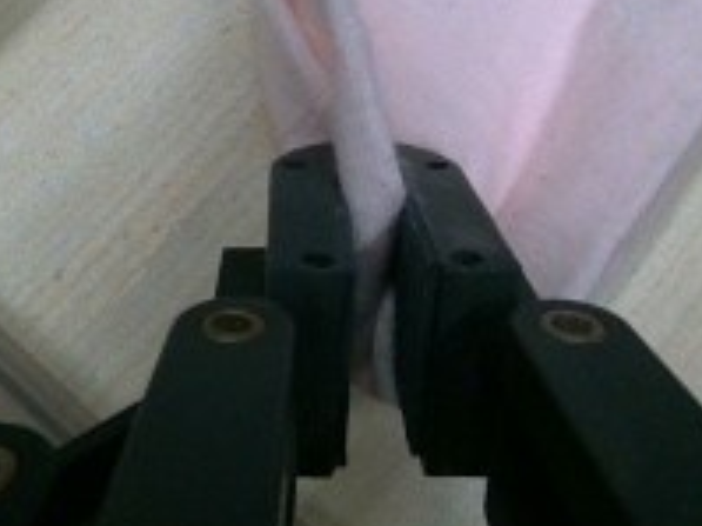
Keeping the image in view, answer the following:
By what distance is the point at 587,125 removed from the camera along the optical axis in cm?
10.7

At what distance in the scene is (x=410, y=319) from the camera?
8.6 cm

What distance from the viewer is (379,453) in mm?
112

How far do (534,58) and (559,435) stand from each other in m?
0.063

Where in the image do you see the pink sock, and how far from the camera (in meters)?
(545, 1), 0.110 meters

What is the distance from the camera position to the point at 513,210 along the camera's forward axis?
0.106m

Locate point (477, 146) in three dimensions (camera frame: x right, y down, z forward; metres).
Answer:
(0.017, -0.016, 0.106)

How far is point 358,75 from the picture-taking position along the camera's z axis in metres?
0.096

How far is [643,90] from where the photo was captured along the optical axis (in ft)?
0.353

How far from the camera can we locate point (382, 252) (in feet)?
0.304

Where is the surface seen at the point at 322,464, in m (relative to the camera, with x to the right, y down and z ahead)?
(-0.003, 0.021, 0.082)

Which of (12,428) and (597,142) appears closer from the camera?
(12,428)

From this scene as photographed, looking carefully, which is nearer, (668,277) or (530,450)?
(530,450)

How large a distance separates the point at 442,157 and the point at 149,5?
0.176 ft

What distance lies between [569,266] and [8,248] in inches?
3.12

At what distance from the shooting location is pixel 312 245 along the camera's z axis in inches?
3.19

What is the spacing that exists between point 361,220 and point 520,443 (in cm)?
3.1
